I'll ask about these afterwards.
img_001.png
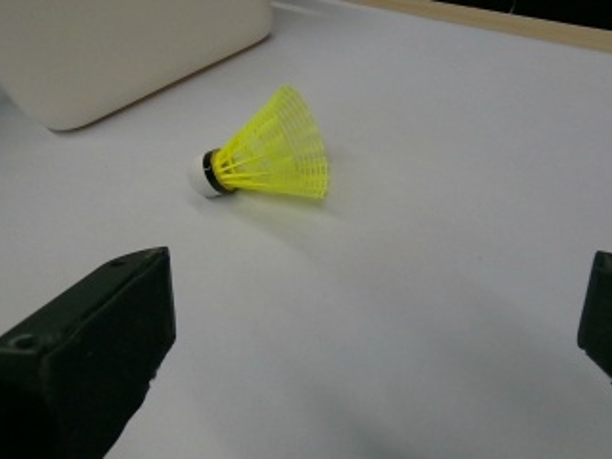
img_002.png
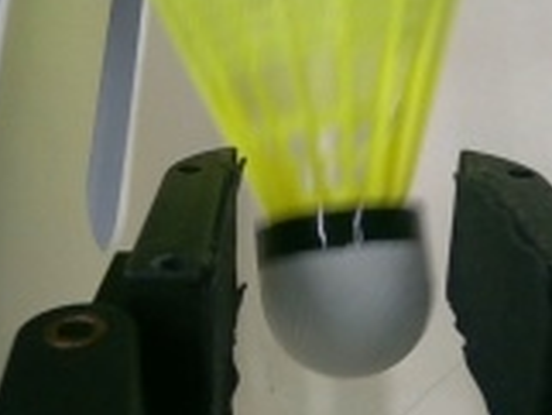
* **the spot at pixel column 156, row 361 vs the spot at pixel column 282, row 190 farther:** spot at pixel column 282, row 190
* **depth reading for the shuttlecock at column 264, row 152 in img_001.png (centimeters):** 24.0
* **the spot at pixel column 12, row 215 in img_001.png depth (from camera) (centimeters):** 29.1
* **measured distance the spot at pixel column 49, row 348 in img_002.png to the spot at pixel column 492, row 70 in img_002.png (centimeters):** 21.9
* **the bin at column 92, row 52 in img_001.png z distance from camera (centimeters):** 32.8
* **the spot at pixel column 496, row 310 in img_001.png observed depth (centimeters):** 17.2
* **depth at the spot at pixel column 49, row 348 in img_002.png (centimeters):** 6.7
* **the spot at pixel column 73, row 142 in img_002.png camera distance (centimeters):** 12.7
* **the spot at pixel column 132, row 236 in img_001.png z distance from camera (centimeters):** 25.3
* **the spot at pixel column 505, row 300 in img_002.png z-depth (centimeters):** 7.9
